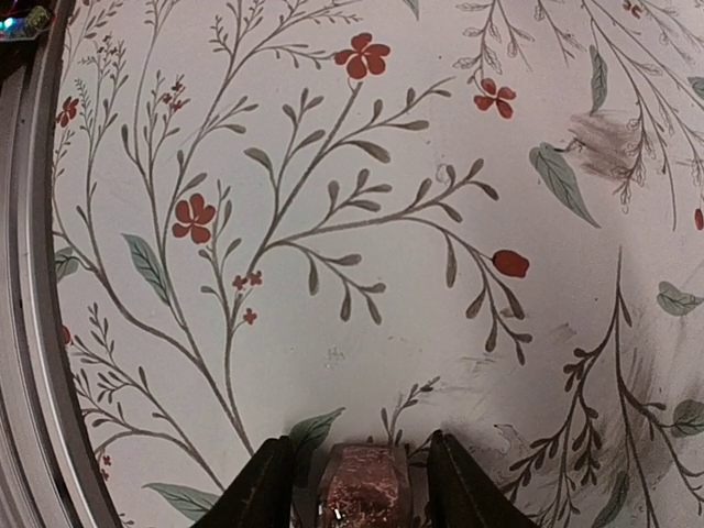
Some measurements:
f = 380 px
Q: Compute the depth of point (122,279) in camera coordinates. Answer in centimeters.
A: 10.9 centimeters
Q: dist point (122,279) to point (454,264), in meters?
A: 0.105 meters
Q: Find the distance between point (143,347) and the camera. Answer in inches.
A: 4.1 inches
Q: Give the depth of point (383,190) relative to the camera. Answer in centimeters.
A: 10.6 centimeters
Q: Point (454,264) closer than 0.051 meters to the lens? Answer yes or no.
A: no
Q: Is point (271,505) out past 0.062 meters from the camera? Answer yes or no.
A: yes
